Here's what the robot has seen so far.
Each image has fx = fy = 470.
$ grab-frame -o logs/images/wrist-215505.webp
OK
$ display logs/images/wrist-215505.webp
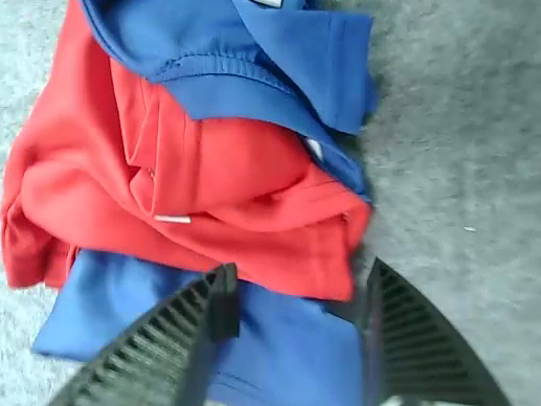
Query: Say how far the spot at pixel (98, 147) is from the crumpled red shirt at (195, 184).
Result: About 48 millimetres.
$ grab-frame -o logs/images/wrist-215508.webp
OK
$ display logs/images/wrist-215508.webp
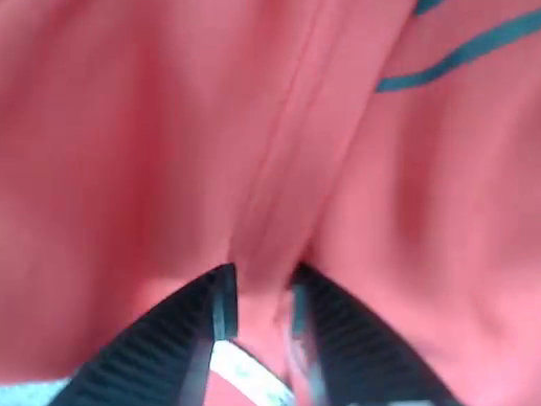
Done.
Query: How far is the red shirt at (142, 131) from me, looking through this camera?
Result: About 121 millimetres.
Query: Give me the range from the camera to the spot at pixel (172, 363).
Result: About 93 millimetres.
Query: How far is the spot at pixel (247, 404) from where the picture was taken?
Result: About 142 millimetres.
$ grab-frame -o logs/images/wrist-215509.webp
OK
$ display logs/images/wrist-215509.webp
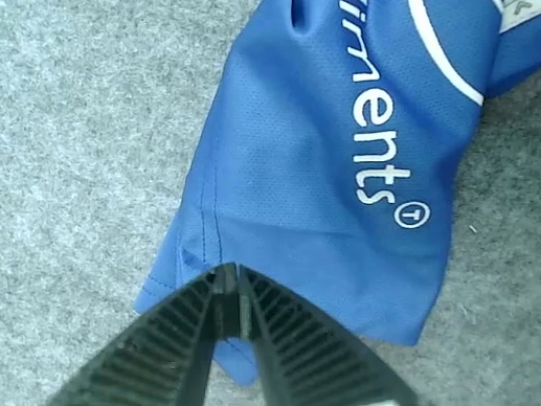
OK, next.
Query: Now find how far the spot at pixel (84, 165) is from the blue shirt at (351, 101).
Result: About 131 millimetres.
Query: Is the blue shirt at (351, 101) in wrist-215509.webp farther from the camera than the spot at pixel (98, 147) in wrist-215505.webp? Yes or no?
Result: No.
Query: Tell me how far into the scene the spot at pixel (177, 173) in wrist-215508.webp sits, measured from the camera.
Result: About 124 millimetres.
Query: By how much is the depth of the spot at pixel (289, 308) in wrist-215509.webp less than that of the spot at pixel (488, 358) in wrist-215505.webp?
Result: 111 millimetres.
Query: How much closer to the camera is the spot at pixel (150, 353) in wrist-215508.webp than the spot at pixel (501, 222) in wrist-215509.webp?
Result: 111 millimetres.
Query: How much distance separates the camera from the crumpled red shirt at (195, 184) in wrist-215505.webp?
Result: About 199 millimetres.
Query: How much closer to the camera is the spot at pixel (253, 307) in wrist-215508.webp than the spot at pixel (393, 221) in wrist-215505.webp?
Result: 102 millimetres.
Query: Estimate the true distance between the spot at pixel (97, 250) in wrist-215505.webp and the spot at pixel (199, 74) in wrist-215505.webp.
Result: About 101 millimetres.
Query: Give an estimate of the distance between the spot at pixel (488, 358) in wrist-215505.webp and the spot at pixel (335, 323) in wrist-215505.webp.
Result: About 72 millimetres.
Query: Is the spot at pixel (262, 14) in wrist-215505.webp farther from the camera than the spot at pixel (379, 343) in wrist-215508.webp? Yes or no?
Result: Yes.
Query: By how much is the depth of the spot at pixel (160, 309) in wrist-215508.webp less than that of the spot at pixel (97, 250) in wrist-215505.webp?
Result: 122 millimetres.
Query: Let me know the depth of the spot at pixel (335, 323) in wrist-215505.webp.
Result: About 225 millimetres.
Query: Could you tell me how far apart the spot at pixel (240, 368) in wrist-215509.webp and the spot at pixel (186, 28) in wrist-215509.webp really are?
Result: About 154 millimetres.
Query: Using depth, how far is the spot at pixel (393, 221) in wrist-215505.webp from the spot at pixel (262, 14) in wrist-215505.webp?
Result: About 114 millimetres.
